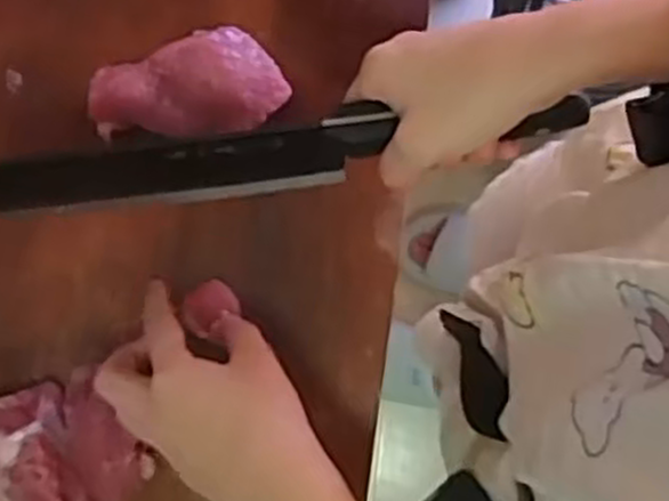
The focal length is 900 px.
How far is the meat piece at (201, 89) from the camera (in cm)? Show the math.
Edges: (86, 110), (288, 82)
True size ≈ 11.5 cm
Size in the image = √((288 − 86)² + (110 − 82)²) = 204 px
Distance from the camera = focal length × true size / size in the image = 900 × 11.5 / 204 = 50.7 cm
